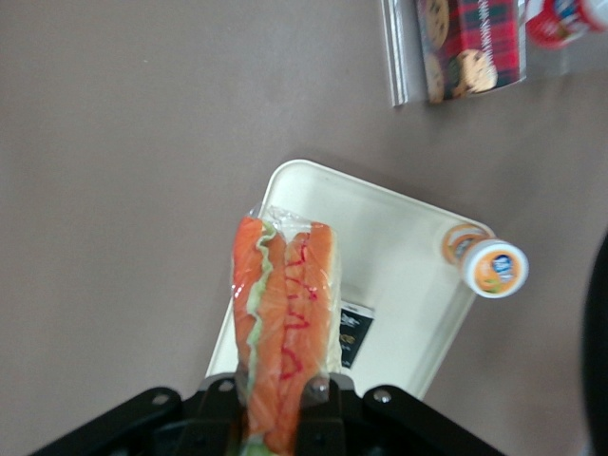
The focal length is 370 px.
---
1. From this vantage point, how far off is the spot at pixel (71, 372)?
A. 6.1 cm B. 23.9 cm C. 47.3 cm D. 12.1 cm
C
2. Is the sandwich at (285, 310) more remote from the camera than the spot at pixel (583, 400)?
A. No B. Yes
A
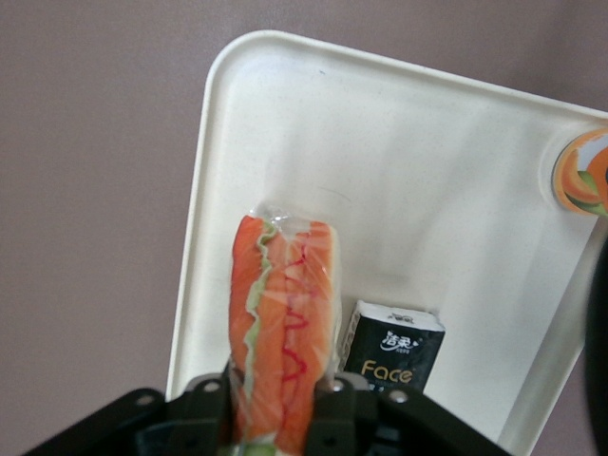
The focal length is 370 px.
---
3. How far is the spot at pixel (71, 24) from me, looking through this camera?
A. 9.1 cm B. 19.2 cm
B
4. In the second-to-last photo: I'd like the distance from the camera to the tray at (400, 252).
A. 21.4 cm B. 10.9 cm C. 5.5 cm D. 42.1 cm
D
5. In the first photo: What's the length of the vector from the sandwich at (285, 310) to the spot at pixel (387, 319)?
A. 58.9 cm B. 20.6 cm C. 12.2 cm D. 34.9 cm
D
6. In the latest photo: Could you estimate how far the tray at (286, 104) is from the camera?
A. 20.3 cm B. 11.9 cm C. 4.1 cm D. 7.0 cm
A
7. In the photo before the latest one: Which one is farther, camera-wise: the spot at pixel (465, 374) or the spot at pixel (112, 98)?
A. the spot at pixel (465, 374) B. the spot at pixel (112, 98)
A
